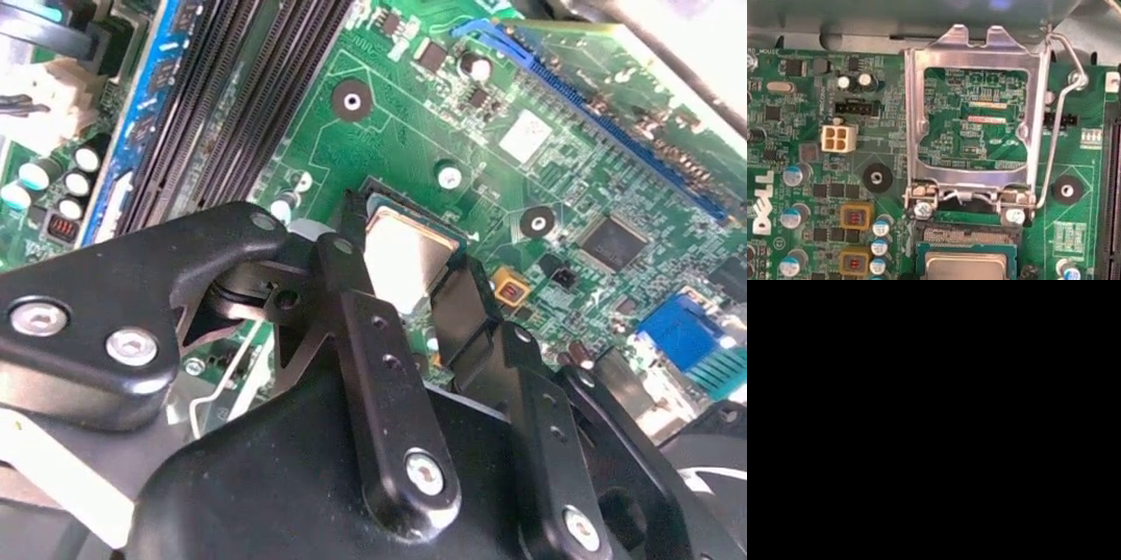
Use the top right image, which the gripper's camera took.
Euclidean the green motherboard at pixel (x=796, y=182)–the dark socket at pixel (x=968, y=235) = 69 mm
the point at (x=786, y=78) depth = 167 mm
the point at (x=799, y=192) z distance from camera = 169 mm
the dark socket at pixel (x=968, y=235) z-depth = 161 mm
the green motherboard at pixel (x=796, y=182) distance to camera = 161 mm
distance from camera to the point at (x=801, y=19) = 151 mm
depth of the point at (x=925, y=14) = 131 mm
